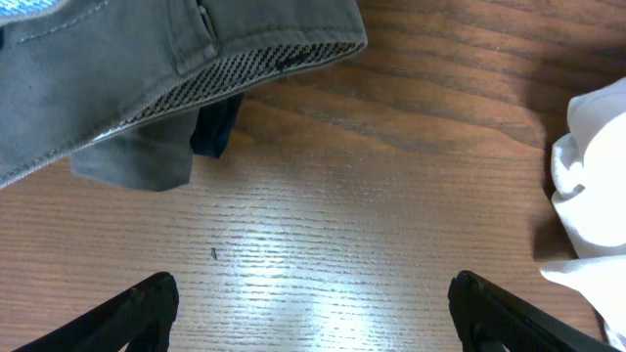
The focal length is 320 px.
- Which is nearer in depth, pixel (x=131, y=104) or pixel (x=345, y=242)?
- pixel (x=131, y=104)
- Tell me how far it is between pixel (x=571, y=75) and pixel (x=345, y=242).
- roughly 5.9 inches
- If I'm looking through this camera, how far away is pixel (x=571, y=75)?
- roughly 6.6 inches
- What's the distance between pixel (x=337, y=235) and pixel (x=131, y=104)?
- roughly 4.8 inches
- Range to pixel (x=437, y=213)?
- roughly 6.9 inches
